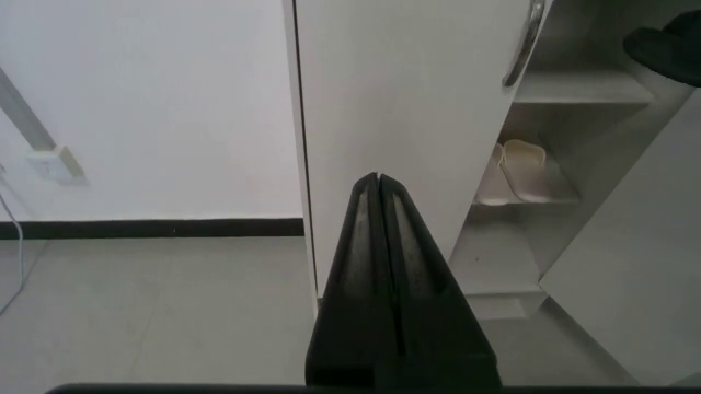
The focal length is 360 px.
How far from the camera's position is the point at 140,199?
2.729 ft

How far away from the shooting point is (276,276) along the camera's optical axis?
2.809 feet

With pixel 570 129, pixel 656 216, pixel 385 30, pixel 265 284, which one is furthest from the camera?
pixel 265 284

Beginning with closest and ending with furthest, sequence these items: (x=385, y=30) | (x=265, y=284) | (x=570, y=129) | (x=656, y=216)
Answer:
(x=385, y=30), (x=656, y=216), (x=570, y=129), (x=265, y=284)

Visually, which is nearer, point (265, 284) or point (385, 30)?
point (385, 30)

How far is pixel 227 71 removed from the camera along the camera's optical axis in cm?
62.0

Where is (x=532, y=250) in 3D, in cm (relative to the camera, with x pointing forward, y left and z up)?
(76.3, -38.9, -10.5)

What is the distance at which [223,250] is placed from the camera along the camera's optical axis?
0.90 metres

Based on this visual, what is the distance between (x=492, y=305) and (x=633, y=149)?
17.08 inches

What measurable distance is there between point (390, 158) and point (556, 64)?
0.31 meters

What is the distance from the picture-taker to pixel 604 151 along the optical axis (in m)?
0.56

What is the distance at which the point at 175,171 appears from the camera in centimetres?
77.4

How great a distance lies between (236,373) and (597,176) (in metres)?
0.74

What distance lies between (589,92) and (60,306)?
1084 mm

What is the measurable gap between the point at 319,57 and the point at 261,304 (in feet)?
2.05

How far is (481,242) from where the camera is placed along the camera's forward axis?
2.590ft

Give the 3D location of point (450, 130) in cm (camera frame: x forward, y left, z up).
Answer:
(41.0, -11.5, 7.9)

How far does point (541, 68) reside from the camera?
516 mm

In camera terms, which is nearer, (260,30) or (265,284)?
(260,30)

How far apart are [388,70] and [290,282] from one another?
0.61 m

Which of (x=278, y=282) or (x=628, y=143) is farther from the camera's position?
(x=278, y=282)

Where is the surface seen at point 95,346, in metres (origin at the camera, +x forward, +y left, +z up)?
(0.746, 0.525, -0.303)

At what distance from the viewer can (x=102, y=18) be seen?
55.8 centimetres
